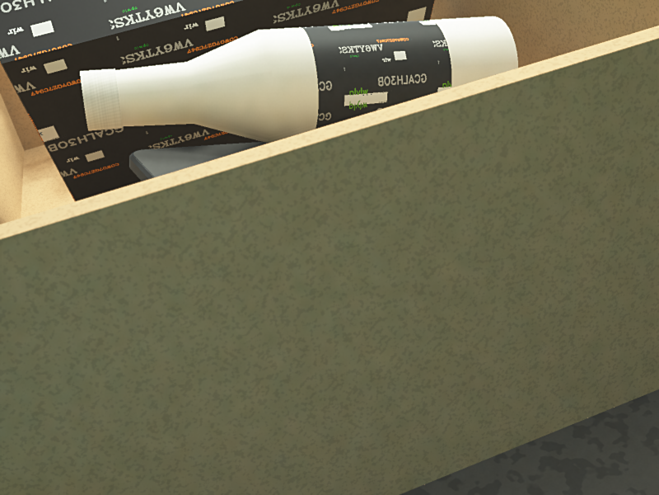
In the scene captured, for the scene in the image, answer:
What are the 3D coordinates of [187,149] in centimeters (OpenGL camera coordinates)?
(-7.3, 5.0, -39.8)

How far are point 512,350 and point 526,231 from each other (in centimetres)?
5.5

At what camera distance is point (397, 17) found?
52.6cm

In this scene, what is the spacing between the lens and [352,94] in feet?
1.321

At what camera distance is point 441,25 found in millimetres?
425

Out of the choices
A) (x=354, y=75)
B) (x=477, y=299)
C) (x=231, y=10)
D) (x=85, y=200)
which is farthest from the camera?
(x=231, y=10)

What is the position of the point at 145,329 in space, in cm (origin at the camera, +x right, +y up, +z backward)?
(-6.2, -2.8, -26.0)

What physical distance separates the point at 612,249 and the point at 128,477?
0.686 ft

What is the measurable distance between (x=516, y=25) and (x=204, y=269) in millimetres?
355

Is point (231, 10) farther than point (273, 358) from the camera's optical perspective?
Yes

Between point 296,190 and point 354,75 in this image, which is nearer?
point 296,190

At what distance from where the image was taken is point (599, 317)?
32.8cm

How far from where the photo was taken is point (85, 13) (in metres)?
0.448

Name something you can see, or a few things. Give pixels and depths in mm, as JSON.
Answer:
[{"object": "bottle", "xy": [301, 77], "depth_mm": 393}]

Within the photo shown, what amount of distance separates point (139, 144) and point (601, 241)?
0.344 m

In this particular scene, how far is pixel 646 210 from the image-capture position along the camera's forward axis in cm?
30.9

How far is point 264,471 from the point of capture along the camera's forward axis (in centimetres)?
30.6

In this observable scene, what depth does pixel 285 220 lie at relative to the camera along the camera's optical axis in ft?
0.849
